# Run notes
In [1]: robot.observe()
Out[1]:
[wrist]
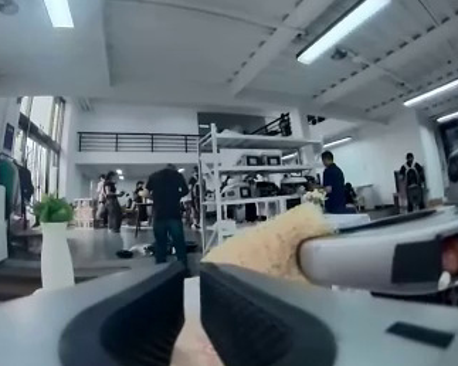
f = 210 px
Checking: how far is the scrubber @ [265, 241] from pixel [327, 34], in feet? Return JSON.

{"answer_ft": 7.8}

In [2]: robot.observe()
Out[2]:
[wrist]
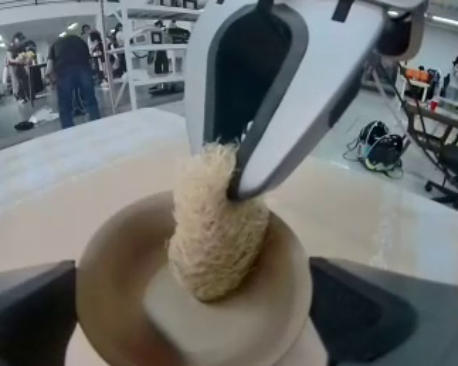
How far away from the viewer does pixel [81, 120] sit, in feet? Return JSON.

{"answer_ft": 5.9}

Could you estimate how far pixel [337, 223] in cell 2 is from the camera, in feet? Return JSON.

{"answer_ft": 0.7}

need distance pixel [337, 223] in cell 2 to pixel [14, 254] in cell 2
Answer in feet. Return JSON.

{"answer_ft": 1.0}

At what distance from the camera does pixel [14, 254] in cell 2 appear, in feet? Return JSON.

{"answer_ft": 0.4}

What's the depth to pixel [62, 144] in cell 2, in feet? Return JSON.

{"answer_ft": 1.0}

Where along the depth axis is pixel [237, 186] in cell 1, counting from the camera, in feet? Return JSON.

{"answer_ft": 9.1}

